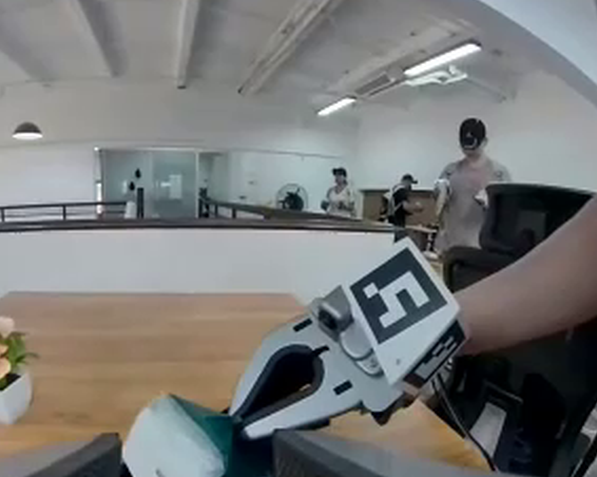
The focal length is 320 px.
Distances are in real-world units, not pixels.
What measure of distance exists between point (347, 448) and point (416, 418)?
537 mm

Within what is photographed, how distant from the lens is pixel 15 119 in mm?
4152

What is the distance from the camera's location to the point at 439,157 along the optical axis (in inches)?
197.51

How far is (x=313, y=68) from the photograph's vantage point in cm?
516.7

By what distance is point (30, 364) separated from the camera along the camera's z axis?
1.430ft

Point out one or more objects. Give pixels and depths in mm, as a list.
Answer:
- pack [188, 461]: 170 mm

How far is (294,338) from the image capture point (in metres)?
0.263

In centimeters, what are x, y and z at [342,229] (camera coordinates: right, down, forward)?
(16.3, -3.5, 122.1)

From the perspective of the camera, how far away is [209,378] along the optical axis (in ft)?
1.756

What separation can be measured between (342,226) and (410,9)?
3.760 meters

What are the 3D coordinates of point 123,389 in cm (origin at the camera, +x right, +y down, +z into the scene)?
(-28.3, 25.7, 44.2)

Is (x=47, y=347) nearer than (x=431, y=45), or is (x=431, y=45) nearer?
(x=47, y=347)

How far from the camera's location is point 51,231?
2.678 feet

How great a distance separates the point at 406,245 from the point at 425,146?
18.330 feet

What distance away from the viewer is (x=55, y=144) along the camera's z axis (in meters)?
4.566

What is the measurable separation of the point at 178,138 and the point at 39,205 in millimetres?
2925

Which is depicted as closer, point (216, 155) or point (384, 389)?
point (384, 389)

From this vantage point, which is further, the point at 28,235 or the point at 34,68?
the point at 34,68
